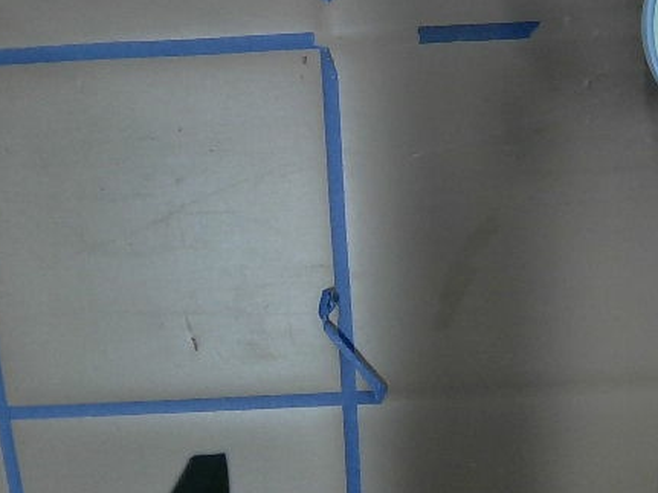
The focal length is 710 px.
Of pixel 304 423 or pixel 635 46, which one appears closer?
pixel 635 46

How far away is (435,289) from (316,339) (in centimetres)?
8.7

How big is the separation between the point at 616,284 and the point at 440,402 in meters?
0.142

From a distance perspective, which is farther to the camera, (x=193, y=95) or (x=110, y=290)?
(x=110, y=290)

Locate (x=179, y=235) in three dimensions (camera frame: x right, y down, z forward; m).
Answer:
(-0.096, -0.007, 0.469)

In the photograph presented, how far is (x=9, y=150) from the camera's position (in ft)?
1.523

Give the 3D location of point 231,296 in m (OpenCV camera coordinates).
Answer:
(-0.064, 0.033, 0.477)

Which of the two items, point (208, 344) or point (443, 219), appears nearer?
point (443, 219)

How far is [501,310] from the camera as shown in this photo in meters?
0.463

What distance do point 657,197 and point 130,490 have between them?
412 millimetres

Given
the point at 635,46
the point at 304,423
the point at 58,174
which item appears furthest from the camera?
the point at 304,423

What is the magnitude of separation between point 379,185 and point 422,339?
109 millimetres

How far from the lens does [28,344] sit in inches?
19.69

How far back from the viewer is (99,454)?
518 millimetres

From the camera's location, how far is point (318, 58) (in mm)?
431

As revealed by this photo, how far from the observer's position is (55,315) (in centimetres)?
49.2

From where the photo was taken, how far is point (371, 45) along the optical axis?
0.425 metres

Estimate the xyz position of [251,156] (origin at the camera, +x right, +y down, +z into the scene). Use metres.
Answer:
(-0.049, -0.057, 0.451)

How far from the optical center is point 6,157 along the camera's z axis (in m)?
0.466

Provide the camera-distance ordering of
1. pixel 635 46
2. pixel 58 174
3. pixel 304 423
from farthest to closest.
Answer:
1. pixel 304 423
2. pixel 58 174
3. pixel 635 46

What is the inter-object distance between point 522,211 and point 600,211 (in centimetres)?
5.0

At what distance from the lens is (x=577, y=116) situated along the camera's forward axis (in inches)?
16.73

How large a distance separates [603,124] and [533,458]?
0.771ft
